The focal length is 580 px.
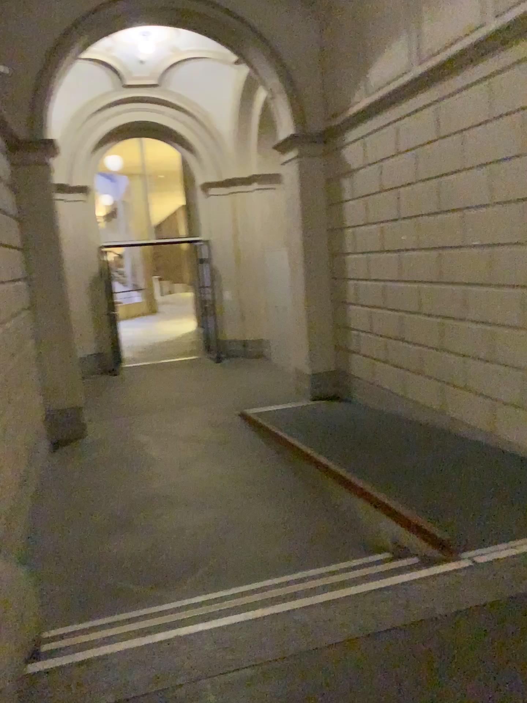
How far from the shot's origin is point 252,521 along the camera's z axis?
4027 millimetres

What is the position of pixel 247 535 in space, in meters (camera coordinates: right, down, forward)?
(-0.10, 1.26, 3.84)

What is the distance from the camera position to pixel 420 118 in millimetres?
4797

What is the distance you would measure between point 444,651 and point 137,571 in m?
2.00

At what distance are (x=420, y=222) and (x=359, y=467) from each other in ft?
7.20

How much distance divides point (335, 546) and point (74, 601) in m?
1.53

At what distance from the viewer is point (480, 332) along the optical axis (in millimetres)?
4418

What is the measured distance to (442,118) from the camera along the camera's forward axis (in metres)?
4.51

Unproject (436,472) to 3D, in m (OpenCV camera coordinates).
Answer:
(1.15, 0.85, 3.84)

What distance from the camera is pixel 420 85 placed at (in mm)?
4754

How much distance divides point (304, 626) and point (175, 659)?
49 cm

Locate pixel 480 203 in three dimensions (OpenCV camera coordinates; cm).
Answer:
(157, -101, 421)

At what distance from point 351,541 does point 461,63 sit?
3436 millimetres

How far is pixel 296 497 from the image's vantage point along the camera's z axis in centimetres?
437

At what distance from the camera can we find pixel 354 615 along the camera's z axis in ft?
7.45

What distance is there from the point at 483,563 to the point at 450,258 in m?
2.71

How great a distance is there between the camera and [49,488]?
4820mm

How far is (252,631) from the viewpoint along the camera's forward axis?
7.24 feet
